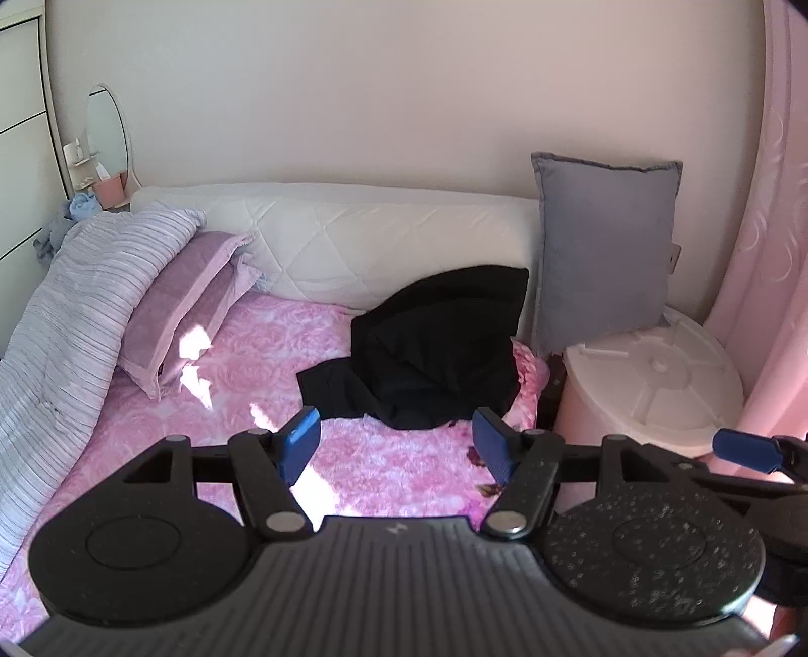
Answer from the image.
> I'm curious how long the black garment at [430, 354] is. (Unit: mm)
442
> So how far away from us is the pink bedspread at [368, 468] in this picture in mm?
596
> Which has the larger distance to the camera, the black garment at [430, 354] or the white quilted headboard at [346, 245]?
white quilted headboard
